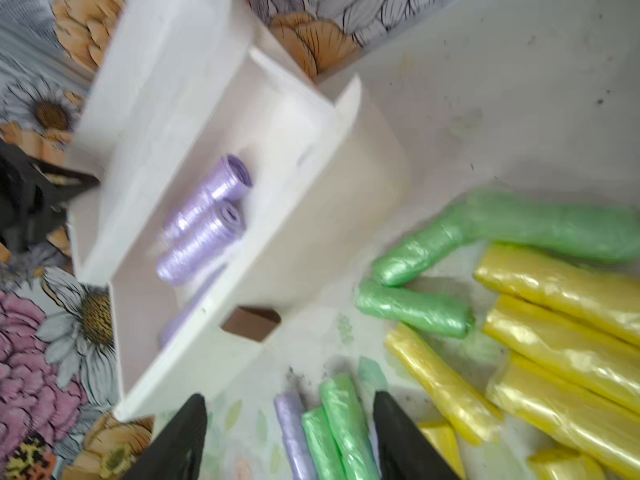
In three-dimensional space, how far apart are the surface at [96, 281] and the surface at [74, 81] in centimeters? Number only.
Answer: 51.6
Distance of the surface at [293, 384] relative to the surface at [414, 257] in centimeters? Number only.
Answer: 23.1
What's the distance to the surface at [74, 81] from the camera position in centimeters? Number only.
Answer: 50.2
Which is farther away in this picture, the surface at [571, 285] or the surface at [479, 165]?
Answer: surface at [479, 165]
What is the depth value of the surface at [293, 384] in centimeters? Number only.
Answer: 36.6
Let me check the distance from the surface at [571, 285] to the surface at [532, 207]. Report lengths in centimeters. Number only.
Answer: 5.8
